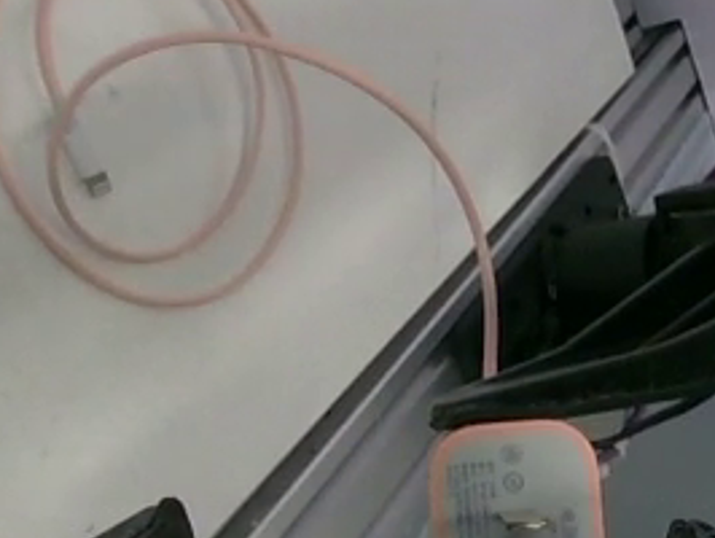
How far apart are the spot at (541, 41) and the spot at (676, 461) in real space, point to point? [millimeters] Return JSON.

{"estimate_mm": 279}

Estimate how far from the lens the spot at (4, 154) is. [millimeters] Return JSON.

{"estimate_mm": 318}

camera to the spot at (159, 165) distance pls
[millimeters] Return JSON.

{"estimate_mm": 363}

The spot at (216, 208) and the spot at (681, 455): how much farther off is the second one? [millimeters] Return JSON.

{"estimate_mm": 286}

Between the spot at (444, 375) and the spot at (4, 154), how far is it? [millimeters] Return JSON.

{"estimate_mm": 219}

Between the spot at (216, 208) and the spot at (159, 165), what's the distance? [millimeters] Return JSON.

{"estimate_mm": 26}

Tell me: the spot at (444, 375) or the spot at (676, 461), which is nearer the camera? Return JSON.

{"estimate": "spot at (444, 375)"}

